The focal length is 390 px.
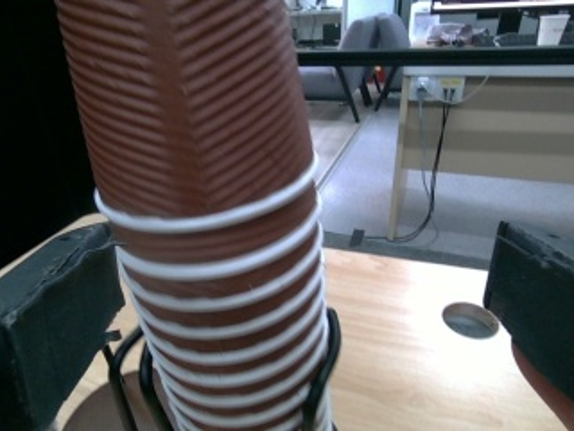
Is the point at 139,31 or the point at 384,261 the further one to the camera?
the point at 384,261

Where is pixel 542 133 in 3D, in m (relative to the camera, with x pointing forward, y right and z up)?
(1.306, 0.836, 0.267)

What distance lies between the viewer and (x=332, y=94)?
3.19 m

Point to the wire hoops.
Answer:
[332,338]

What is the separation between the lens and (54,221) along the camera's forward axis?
1213 mm

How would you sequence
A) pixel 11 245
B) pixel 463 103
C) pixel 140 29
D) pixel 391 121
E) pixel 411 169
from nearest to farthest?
pixel 140 29 → pixel 11 245 → pixel 463 103 → pixel 411 169 → pixel 391 121

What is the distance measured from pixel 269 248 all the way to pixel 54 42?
1.34 meters

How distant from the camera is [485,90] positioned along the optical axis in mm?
1297

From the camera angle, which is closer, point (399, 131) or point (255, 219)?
point (255, 219)

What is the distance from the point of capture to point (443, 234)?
66.17 inches

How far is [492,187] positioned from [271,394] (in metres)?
2.19

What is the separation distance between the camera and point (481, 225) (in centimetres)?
173.7

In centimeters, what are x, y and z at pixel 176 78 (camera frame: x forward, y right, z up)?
(10.5, -3.0, 3.8)

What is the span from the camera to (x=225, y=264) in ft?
0.42

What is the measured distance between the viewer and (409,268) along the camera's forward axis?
0.45 meters

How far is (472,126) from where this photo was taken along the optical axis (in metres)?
1.36

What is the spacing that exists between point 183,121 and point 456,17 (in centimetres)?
178.9

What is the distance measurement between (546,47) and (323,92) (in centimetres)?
239.7
